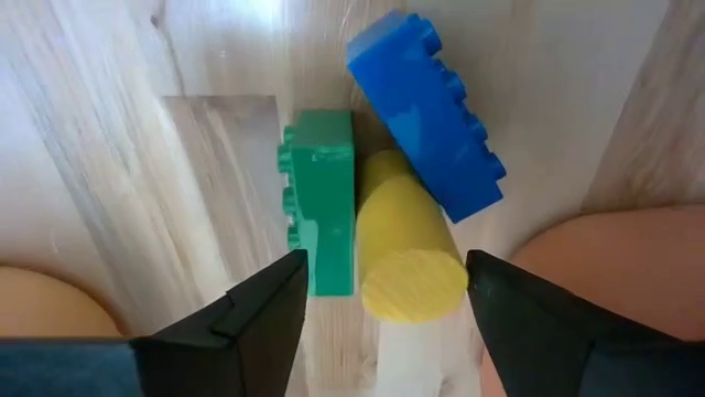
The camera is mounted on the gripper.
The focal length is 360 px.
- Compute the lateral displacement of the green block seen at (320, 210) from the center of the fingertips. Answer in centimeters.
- 2.2 cm to the left, approximately.
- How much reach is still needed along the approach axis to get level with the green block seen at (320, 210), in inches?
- Roughly 0.4 in ahead of the tips.
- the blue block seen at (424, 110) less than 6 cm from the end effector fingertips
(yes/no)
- yes
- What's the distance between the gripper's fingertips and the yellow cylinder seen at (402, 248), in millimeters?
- Approximately 20 mm.
